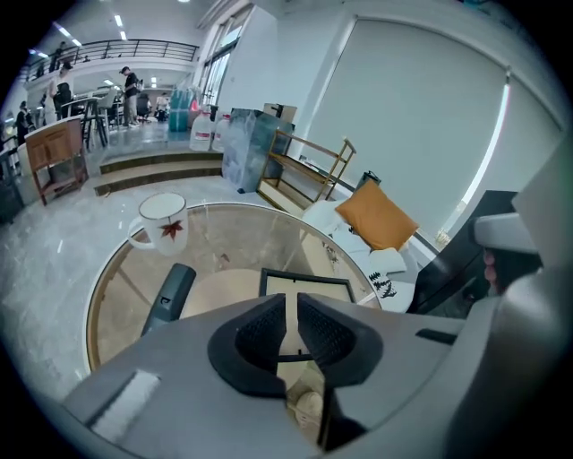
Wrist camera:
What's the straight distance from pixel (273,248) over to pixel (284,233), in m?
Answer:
The distance is about 0.07 m.
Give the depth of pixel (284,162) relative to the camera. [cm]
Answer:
Roughly 114 cm from the viewpoint.
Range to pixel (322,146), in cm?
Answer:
Estimated at 138 cm.
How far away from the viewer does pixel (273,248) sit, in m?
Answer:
Estimated at 0.47 m.
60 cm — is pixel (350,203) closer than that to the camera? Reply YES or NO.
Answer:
NO
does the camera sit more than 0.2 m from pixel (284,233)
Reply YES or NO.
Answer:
YES
